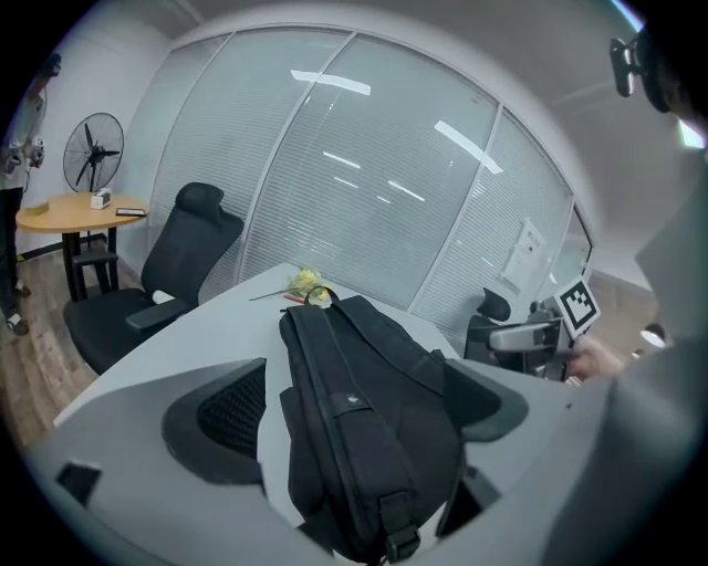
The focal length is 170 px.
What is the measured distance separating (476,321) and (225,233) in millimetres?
1417

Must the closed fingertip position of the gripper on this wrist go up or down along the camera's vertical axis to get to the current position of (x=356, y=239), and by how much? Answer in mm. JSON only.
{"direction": "up", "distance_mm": 291}

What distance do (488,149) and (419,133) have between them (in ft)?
1.553

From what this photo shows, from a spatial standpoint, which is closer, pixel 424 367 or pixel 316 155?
pixel 424 367

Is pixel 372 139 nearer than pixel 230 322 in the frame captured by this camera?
No

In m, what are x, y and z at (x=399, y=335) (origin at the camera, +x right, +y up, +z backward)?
(0.100, -0.124, -0.370)

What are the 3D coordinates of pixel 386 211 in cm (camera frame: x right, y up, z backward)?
(16.3, 38.2, -85.5)

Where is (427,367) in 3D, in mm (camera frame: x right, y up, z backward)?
(141, -170, -296)

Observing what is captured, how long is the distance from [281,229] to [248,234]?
22.1 centimetres

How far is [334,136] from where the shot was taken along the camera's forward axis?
0.724 meters

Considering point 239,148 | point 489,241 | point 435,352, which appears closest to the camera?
point 435,352

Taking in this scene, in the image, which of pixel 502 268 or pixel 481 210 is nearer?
pixel 481 210

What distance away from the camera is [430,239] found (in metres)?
0.898

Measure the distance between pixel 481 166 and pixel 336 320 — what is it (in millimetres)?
1187

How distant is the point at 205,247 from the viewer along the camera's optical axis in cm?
64.1

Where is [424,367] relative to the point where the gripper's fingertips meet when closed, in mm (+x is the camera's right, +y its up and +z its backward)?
(126, -116, -186)

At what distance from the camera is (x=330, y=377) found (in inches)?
8.42

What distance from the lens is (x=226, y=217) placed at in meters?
0.701

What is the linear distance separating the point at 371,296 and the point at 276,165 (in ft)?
3.107

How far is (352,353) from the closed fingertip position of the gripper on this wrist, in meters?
0.222

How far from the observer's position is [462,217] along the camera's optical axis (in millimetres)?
851

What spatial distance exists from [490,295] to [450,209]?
591 millimetres

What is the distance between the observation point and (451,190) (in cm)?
80.9

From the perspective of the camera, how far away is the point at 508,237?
0.882m

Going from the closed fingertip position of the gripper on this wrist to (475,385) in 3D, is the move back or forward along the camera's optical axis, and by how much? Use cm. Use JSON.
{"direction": "back", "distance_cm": 5.9}

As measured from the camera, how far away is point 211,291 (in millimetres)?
967

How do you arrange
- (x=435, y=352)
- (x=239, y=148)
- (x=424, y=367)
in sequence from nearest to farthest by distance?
(x=424, y=367) → (x=435, y=352) → (x=239, y=148)
